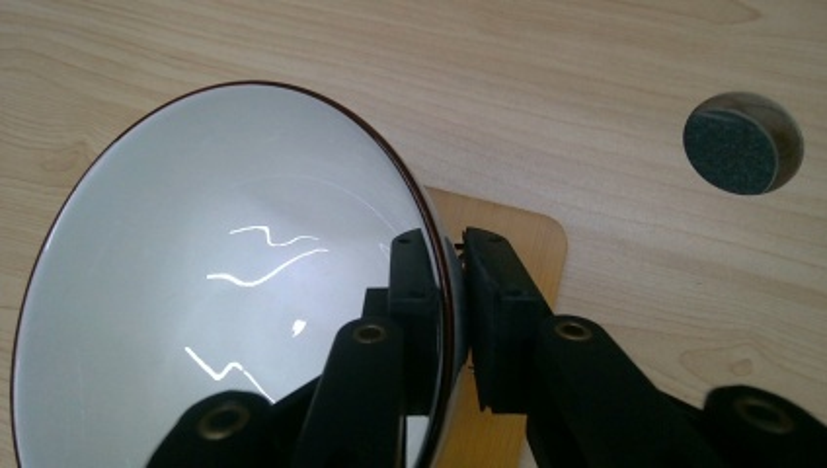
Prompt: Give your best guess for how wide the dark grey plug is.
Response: Roughly 0.051 metres

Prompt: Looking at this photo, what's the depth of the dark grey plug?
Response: Roughly 0.201 metres

